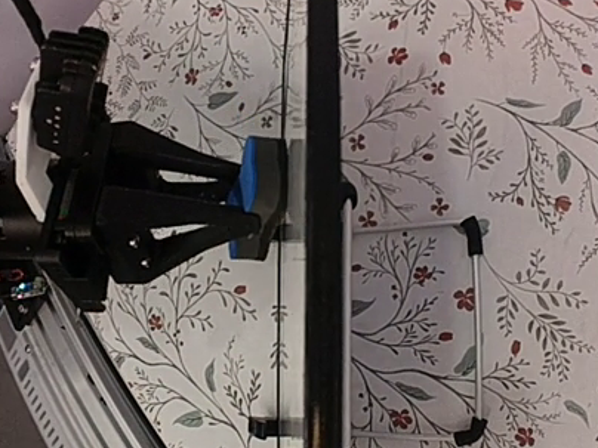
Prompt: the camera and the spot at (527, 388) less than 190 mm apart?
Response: no

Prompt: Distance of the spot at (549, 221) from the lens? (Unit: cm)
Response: It's 31.4 cm away.

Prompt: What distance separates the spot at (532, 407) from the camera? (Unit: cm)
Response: The spot at (532, 407) sits about 29.6 cm away.

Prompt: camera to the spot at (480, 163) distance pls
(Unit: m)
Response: Looks like 0.342 m.

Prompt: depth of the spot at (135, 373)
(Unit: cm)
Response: About 44.2 cm from the camera.

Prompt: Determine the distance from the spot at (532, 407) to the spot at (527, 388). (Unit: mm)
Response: About 14 mm apart.

